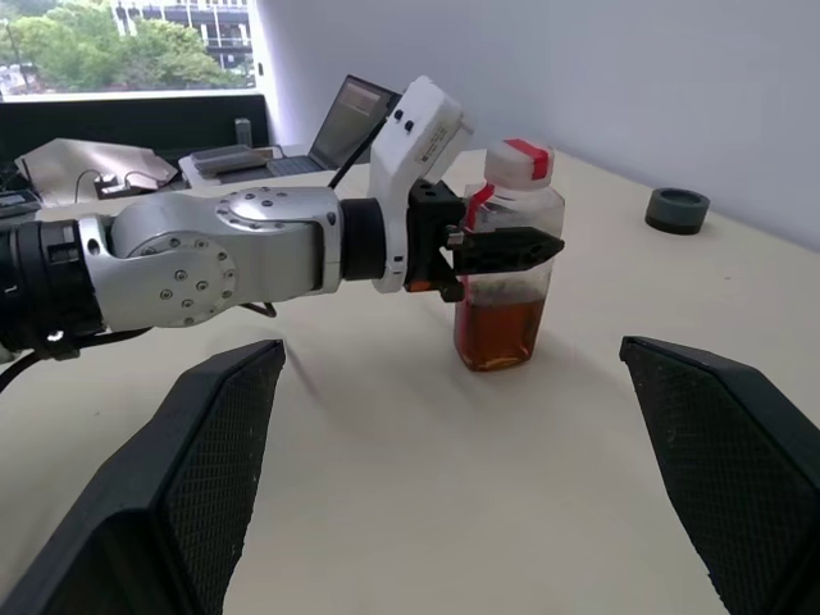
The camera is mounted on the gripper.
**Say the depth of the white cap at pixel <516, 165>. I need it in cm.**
31 centimetres

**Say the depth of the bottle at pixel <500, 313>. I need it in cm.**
35 centimetres

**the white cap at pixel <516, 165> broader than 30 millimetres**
yes

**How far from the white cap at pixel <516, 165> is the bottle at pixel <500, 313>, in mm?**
100 millimetres

